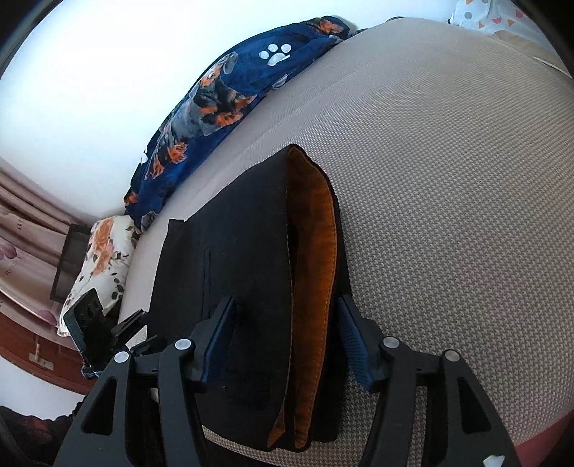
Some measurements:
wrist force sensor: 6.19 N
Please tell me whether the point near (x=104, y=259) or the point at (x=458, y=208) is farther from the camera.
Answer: point near (x=104, y=259)
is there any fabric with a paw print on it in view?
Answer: Yes, there is.
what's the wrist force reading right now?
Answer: 6.19 N
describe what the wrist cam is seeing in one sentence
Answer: A dark piece of cloth with a brown inner side lies on a grey-beige woven surface, with black gripper fingers in front of it and patterned fabrics near the edges.
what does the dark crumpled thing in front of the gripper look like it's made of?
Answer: Fabric
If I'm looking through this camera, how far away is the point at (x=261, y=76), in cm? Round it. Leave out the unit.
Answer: 37
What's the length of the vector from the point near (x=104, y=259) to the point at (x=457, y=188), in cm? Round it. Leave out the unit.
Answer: 108
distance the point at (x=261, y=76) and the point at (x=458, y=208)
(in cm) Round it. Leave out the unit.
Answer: 45
